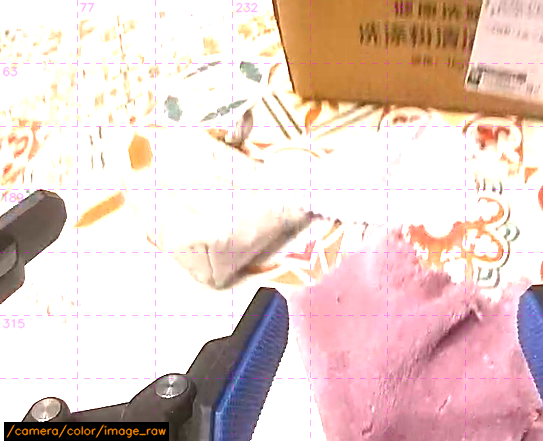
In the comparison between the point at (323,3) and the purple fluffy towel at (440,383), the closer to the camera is the purple fluffy towel at (440,383).
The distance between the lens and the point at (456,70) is 0.239 m.
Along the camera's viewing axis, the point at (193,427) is 0.078 m out.
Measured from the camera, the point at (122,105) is 0.356 m away.
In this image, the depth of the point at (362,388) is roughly 0.165 m.
